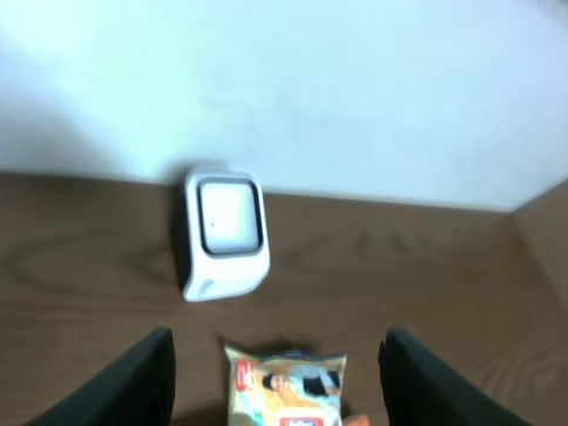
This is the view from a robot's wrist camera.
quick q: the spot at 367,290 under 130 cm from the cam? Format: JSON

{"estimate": true}

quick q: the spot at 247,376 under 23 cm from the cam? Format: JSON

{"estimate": false}

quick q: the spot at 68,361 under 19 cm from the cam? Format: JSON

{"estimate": false}

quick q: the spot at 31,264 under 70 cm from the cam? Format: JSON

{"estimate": true}

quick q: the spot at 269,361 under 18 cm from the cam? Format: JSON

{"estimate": false}

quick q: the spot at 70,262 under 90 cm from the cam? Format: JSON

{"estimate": true}

